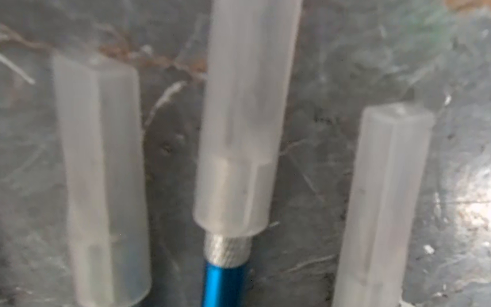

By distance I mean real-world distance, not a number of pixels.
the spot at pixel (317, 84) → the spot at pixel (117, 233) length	0.040 metres
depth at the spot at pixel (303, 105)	0.065 metres
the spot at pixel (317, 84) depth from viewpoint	0.063 metres
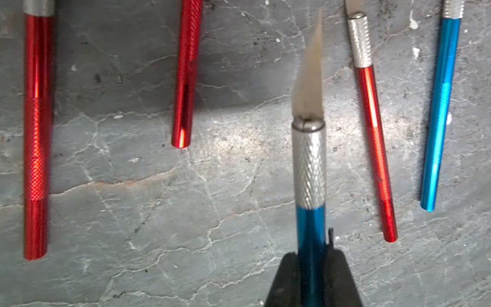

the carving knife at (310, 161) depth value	0.077 metres
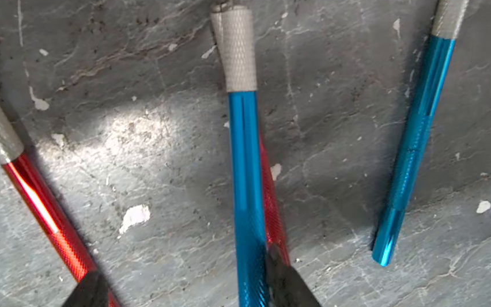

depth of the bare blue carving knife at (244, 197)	0.108 metres
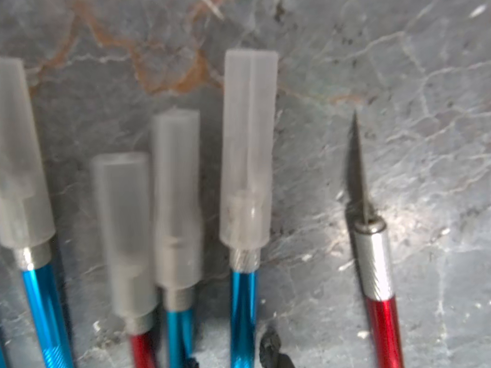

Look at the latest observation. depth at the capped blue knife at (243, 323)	0.087 metres
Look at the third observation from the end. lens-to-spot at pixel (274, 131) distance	0.144 metres
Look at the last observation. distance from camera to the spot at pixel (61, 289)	0.091 metres
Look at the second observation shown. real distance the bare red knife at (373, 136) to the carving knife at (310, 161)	0.077 metres
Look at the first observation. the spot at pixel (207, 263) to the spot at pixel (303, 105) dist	0.031 metres
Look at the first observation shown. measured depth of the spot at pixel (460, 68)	0.056 metres
